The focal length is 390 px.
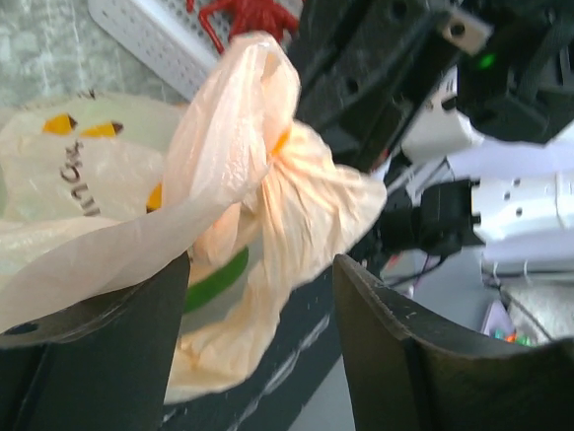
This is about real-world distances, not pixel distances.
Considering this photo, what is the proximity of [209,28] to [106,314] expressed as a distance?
14.90 inches

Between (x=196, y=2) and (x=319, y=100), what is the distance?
12.82 inches

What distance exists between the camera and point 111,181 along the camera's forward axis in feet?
0.615

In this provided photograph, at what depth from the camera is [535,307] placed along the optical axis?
2.515 ft

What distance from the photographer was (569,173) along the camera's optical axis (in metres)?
0.402

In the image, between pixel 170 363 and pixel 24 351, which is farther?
pixel 170 363

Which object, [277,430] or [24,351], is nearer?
[24,351]

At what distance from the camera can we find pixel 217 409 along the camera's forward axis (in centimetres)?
35.4

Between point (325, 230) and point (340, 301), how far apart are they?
42 millimetres

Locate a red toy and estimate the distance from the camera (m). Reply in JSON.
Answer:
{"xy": [247, 0], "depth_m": 0.410}

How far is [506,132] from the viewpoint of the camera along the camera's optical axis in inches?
10.12

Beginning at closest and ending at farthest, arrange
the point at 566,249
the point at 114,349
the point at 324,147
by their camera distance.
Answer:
the point at 114,349, the point at 324,147, the point at 566,249

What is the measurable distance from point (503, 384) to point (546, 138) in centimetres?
27.2

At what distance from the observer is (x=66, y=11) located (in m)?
0.325

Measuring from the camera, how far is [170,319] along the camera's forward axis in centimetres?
12.4

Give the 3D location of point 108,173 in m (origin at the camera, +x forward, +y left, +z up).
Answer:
(0.188, 0.089, 0.021)

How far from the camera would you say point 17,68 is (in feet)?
0.960

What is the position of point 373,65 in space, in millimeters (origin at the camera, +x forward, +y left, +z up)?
(152, -34, 59)
